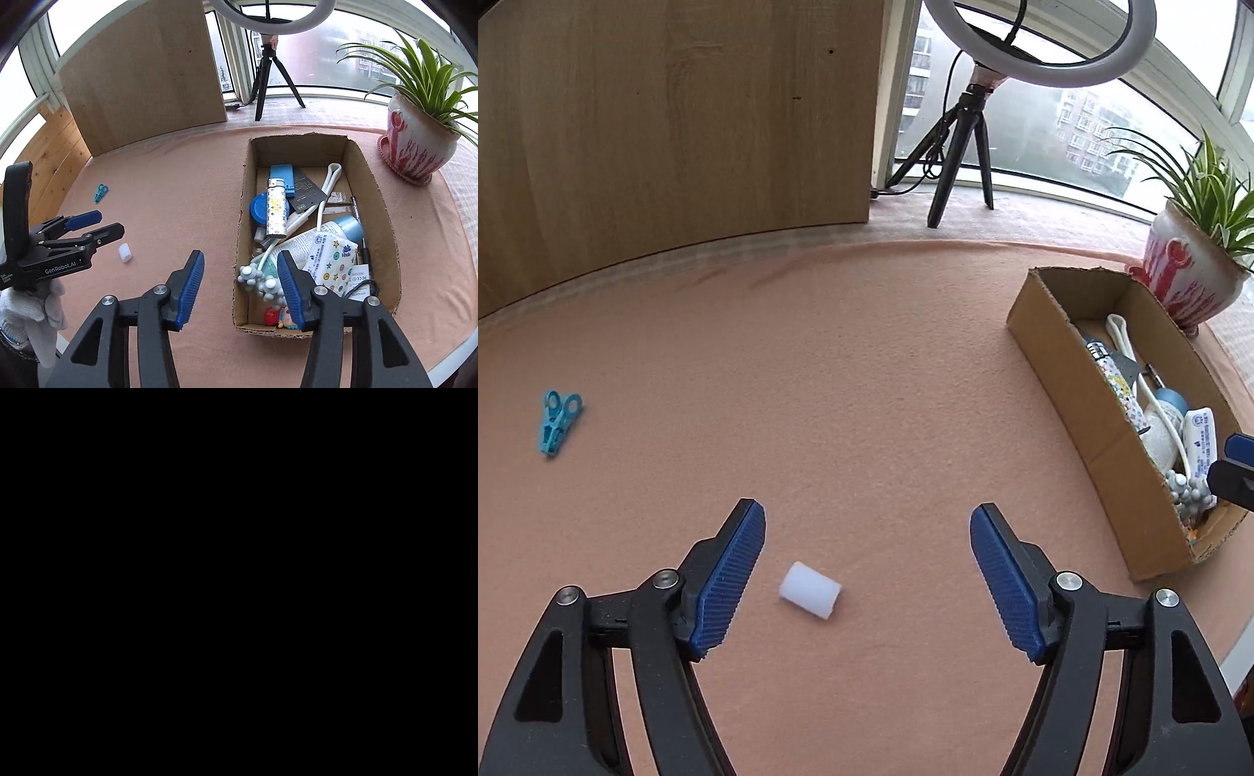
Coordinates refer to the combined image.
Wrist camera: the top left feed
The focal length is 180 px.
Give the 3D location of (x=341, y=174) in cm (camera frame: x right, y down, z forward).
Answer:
(17.0, -5.5, 27.2)

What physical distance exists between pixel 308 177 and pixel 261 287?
18.7cm

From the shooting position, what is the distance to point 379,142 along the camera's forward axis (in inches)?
11.70

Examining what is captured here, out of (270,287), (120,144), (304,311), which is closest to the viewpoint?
(304,311)

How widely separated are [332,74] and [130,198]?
658mm

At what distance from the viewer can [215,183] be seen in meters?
0.319

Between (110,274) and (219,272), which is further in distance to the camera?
(110,274)

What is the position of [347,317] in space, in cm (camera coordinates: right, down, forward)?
(4.7, 4.9, 6.0)

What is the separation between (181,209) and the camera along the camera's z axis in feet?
0.987

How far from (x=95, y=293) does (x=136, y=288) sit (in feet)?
0.367

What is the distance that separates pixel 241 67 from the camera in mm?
390

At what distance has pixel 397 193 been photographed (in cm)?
23.8

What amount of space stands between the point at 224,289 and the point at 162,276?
95 mm

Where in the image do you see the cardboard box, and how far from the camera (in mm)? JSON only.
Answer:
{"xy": [382, 209], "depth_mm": 171}

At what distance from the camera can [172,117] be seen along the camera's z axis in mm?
434

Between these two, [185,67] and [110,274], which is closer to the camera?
[110,274]

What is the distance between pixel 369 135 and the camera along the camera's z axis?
32.8 cm

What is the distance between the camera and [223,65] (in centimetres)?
42.8
